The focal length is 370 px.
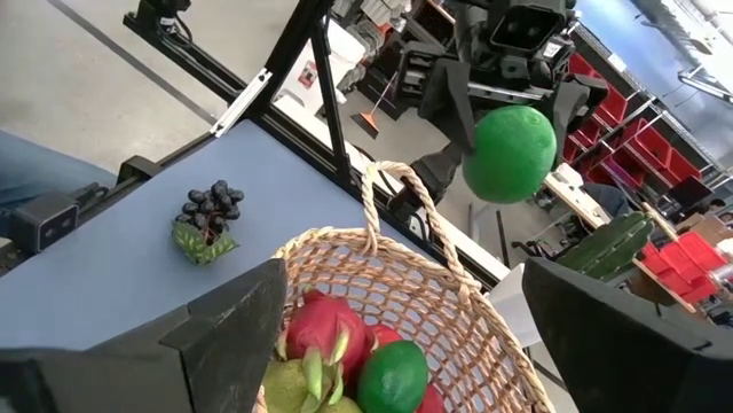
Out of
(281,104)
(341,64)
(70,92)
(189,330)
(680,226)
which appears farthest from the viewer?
(680,226)

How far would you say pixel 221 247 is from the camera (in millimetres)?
443

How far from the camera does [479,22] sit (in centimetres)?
33.5

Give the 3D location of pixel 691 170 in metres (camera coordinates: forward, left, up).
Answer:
(3.903, -3.440, 0.402)

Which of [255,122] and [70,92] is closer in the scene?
[255,122]

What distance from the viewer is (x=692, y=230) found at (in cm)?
283.0

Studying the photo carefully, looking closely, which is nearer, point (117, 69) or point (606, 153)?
point (117, 69)

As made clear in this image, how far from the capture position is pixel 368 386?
0.358 metres

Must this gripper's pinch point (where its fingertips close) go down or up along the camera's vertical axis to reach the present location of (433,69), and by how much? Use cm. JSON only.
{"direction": "up", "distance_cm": 13.2}

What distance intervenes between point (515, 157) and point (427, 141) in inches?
136.91

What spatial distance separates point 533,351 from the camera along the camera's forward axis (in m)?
2.374

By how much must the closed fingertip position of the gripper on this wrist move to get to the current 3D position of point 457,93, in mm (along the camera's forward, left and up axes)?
(185, -61, 109)

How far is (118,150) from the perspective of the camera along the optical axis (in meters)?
1.472

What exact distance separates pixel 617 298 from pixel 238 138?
66.2 cm

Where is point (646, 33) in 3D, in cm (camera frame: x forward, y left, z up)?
(394.3, -299.5, 187.1)

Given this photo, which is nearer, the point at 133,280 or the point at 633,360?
the point at 633,360

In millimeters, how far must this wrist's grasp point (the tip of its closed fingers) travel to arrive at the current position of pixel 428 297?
329

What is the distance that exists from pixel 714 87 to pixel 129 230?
214.74 inches

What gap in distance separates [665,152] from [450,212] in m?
2.806

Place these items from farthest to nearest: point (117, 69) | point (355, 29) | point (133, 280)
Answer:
point (355, 29) > point (117, 69) > point (133, 280)

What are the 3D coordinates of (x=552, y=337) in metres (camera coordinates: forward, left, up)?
(0.092, -0.046, -0.032)

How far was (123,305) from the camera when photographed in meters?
0.375

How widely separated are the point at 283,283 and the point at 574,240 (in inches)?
141.06

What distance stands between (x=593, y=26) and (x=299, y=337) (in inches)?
193.31

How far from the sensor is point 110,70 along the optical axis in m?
1.723

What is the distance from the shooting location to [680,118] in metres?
4.094

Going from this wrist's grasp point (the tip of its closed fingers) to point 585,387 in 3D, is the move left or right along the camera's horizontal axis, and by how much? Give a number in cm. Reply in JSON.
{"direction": "right", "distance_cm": 3.7}
